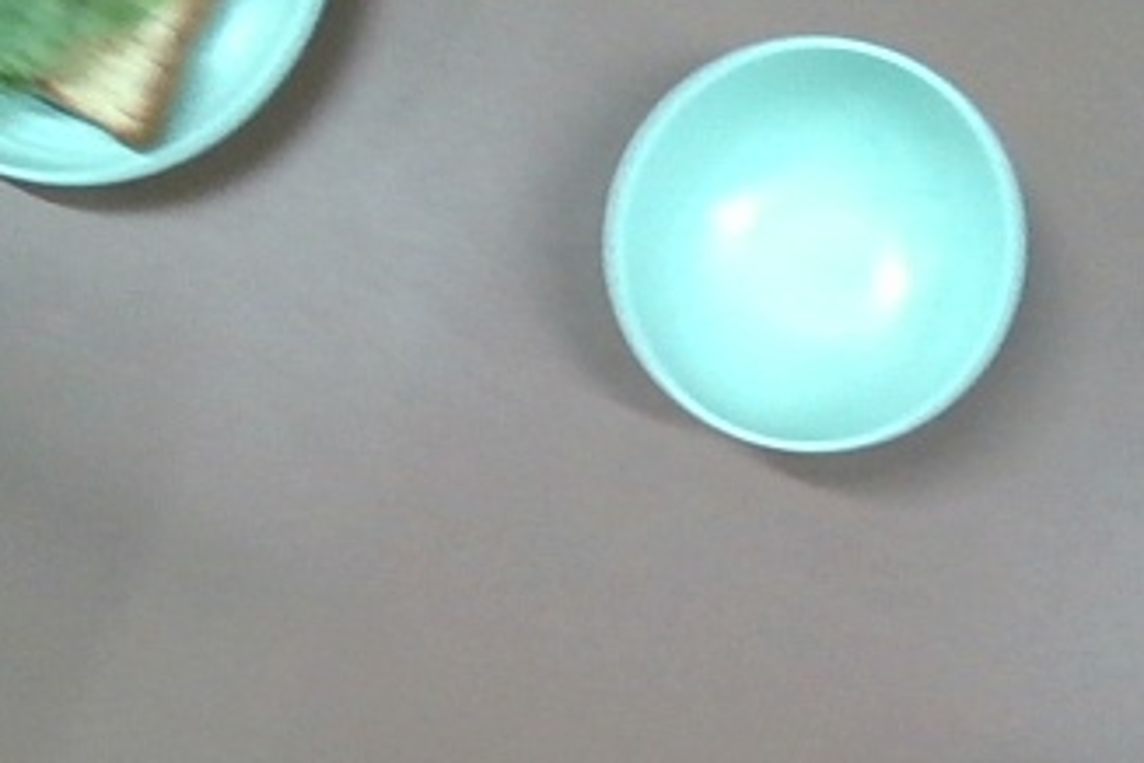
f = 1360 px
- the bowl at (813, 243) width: 13.6cm.
